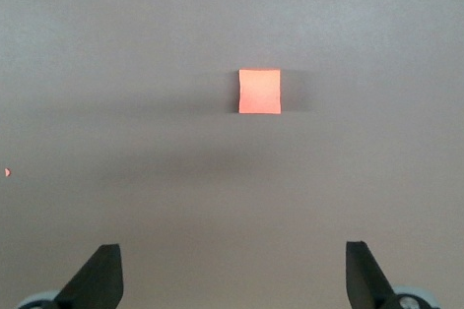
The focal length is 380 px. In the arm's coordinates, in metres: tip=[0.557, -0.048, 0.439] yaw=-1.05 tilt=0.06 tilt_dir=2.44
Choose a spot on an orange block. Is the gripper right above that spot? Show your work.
Orange block: at (260, 84)
Where the gripper would land: (265, 113)
Offset right in the image ≈ -0.007 m
Offset up in the image ≈ 0.043 m
Image right, in the arm's axes = (cos(yaw), sin(yaw)) = (cos(-1.05), sin(-1.05)) = (0.498, -0.867)
Image up, in the arm's axes = (-sin(yaw), cos(yaw)) = (0.867, 0.498)
Move = offset right × image right + offset up × image up = -0.007 × (0.498, -0.867) + 0.043 × (0.867, 0.498) = (0.034, 0.027) m
Target = tip + move = (0.557, -0.048) + (0.034, 0.027) = (0.591, -0.021) m
Length of the move = √(0.034² + 0.027²) = 0.043 m
Lined up (within 0.02 m)? 0.043 ≥ 0.02, so no
